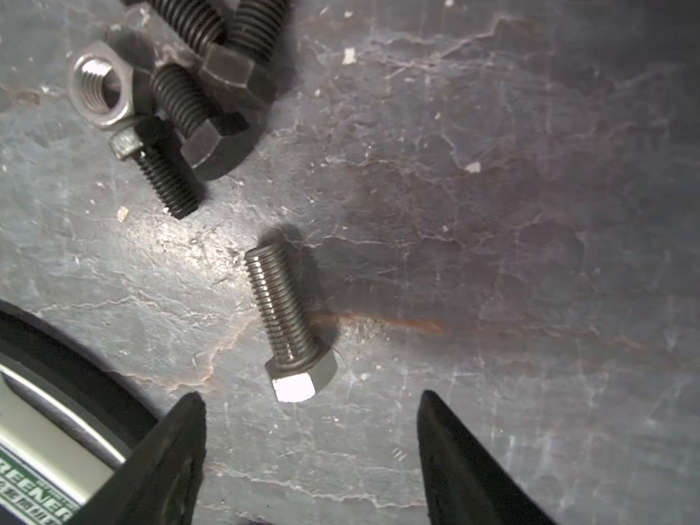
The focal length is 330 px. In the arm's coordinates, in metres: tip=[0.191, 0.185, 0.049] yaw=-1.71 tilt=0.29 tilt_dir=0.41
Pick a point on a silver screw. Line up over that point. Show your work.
Silver screw: at (290, 323)
Going straight down, the gripper lands at: (315, 375)
Offset right in the image ~ -0.009 m
Offset up in the image ~ 0.015 m
Image right, in the arm's axes = (cos(yaw), sin(yaw)) = (cos(-1.71), sin(-1.71)) = (-0.139, -0.990)
Image up, in the arm's axes = (-sin(yaw), cos(yaw)) = (0.990, -0.139)
Move = offset right * image right + offset up * image up = -0.009 * (-0.139, -0.990) + 0.015 * (0.990, -0.139) = (0.016, 0.007) m
New position = tip + move = (0.191, 0.185) + (0.016, 0.007) = (0.207, 0.192) m
Distance to move = sqrt(0.016**2 + 0.007**2) = 0.017 m
Lined up to begin with (within 0.02 m)? 0.017 < 0.02, so yes
